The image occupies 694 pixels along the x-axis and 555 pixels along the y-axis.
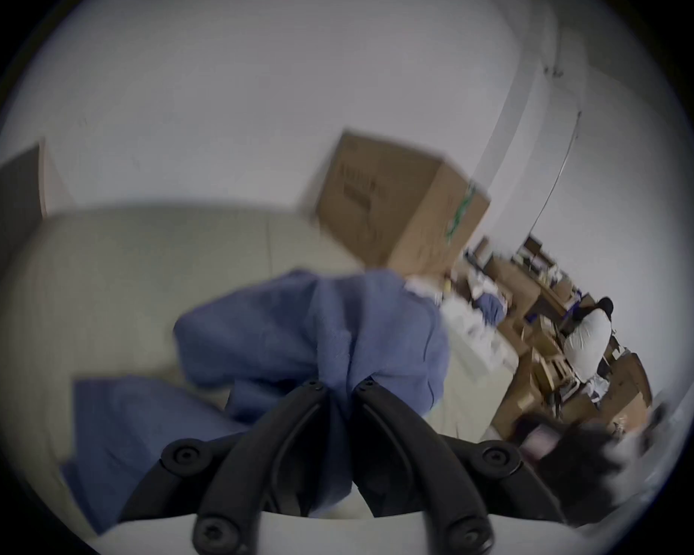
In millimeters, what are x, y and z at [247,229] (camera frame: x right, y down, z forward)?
(-342, -166, 667)

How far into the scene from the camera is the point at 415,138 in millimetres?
1098

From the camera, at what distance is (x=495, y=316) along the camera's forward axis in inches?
34.14

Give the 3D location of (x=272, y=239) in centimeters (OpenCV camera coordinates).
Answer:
(-25.1, -13.0, 68.1)

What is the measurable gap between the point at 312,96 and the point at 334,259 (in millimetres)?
751

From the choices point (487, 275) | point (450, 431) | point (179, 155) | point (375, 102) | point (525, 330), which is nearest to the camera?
point (450, 431)

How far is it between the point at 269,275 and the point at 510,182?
267.0 cm

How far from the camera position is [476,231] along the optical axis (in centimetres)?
222.5

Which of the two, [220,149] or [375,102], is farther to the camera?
[375,102]

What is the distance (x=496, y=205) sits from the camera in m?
2.012

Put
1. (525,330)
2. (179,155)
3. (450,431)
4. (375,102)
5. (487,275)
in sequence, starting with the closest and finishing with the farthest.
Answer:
(450,431) < (179,155) < (375,102) < (525,330) < (487,275)

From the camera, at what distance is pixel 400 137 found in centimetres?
105.6

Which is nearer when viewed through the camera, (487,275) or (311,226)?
(311,226)

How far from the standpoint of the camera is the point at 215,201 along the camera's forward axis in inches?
29.65

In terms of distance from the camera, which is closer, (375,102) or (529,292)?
(375,102)

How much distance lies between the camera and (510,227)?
6.917ft

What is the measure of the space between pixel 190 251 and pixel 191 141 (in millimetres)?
530

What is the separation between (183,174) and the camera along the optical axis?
64.4 centimetres

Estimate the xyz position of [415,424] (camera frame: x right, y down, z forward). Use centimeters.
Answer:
(2.4, 5.1, 6.1)

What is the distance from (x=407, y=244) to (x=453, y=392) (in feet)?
1.628

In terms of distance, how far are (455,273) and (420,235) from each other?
1.580 feet

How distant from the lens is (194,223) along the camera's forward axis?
0.570 meters

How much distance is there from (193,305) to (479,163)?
90.95 inches
